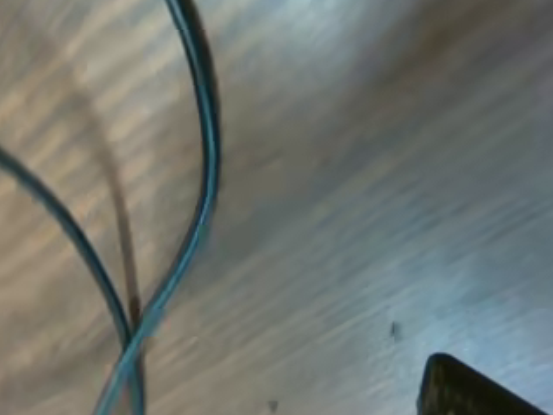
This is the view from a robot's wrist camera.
Report the point-to-point distance between the surface at (129,112) and the surface at (457,258).
1: 5 cm 2: 10 cm 3: 3 cm
Answer: 2
depth of the surface at (129,112)
1: 4 cm 2: 30 cm 3: 16 cm 4: 8 cm
Answer: 3
the camera and the surface at (505,244) more than 11 cm apart?
1: No 2: Yes
Answer: 2
